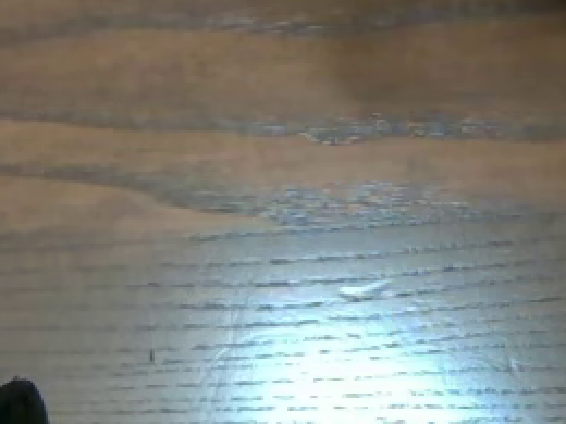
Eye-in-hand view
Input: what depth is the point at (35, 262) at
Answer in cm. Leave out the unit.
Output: 20.0
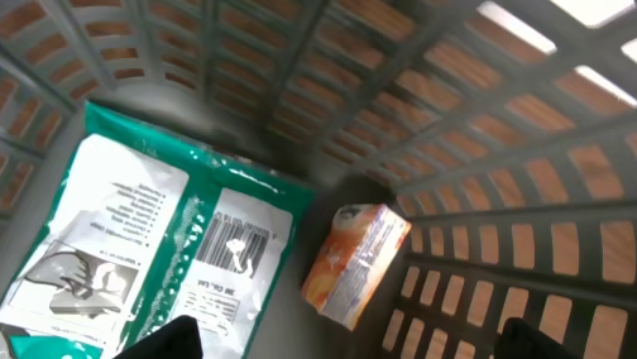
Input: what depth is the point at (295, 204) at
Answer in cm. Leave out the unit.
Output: 26.5
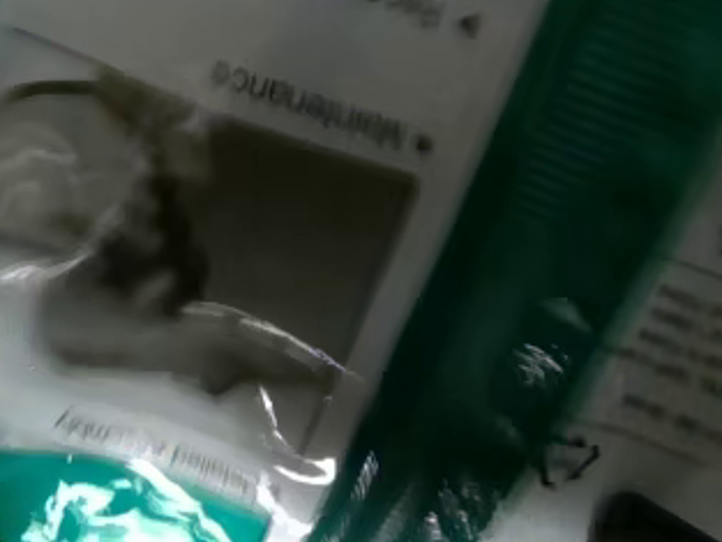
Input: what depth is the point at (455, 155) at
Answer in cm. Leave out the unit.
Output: 7.9
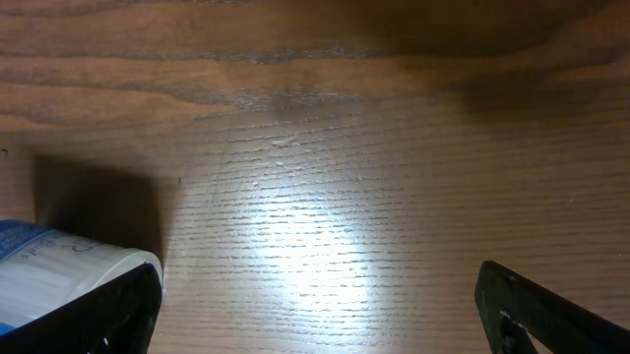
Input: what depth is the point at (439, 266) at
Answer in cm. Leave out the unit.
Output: 17.0
